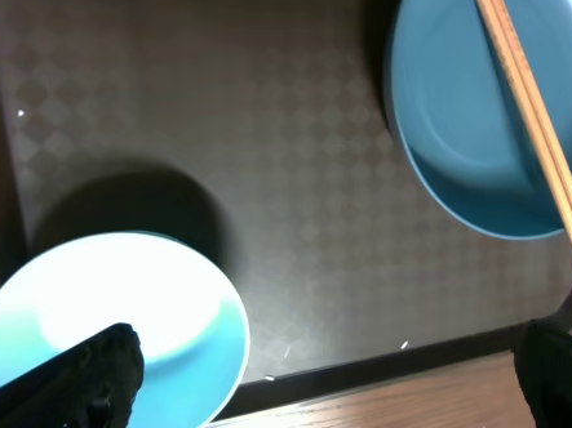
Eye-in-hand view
How much space is there between your fingertips and the light-blue cup at [70, 293]? Tell me briefly.
Answer: Straight-line range from the fingertips to the light-blue cup at [70, 293]: 0.192 m.
